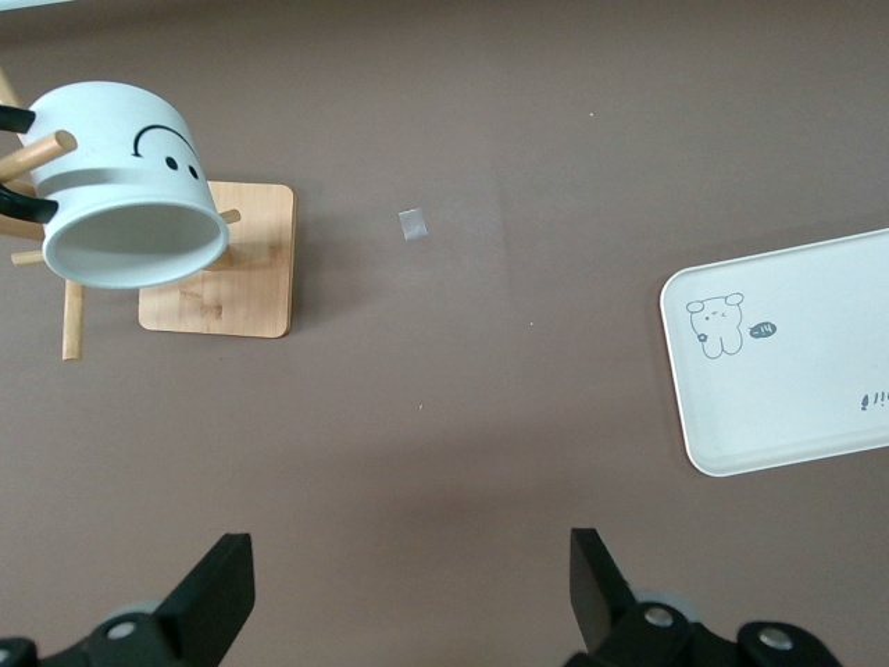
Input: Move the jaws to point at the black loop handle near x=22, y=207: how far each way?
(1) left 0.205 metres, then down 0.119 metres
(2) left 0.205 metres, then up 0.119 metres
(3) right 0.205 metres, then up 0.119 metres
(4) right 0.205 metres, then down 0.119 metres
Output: 2
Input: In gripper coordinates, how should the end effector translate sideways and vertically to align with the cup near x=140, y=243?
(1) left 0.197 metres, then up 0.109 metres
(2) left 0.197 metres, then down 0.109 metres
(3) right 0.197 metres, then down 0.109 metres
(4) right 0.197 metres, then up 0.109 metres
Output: 1
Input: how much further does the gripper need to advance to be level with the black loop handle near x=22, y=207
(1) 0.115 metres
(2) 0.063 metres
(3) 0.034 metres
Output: 1
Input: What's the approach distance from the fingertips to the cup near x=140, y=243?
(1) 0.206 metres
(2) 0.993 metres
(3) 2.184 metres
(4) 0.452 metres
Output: 1
